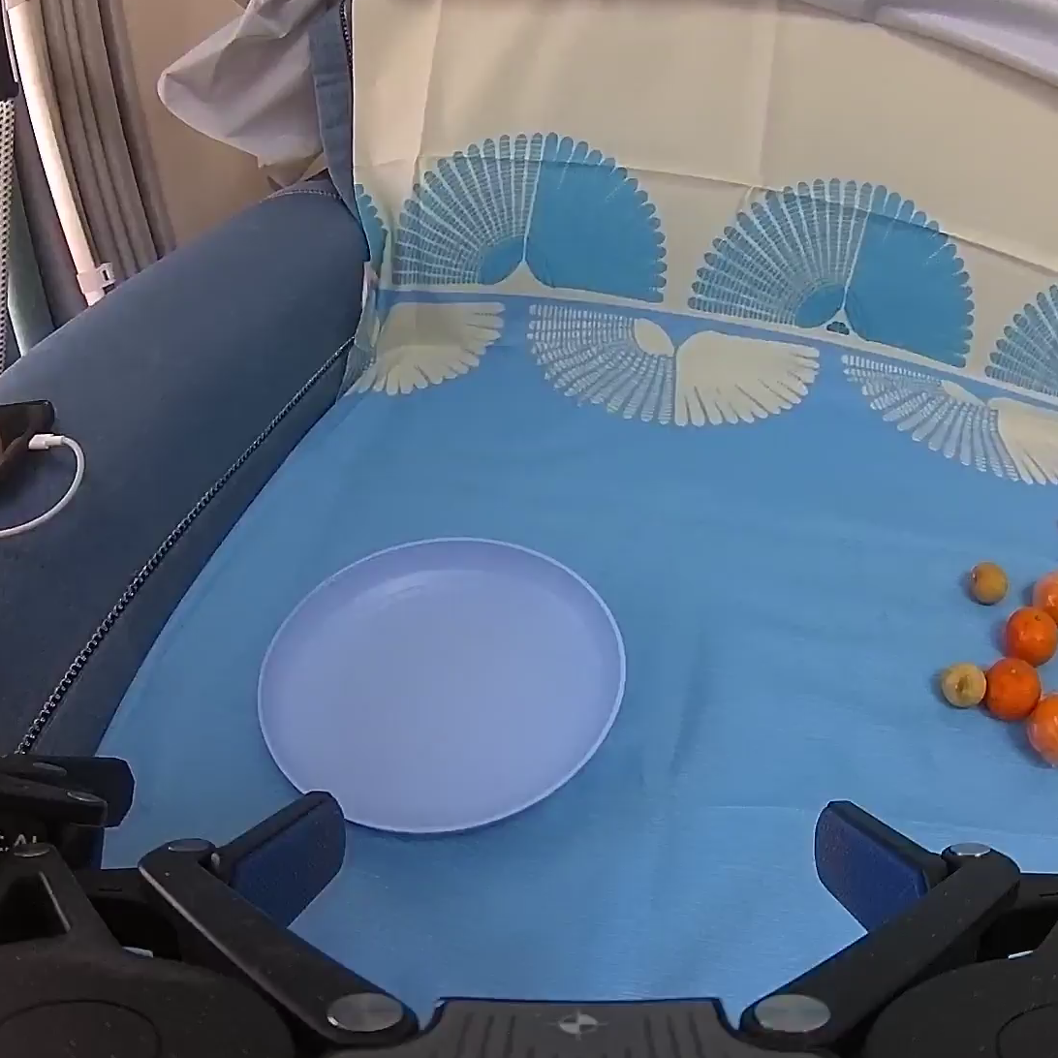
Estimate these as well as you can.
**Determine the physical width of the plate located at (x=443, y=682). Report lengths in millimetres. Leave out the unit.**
201

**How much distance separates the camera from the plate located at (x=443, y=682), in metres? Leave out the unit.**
0.400

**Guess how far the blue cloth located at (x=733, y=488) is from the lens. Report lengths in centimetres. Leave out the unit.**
51.8

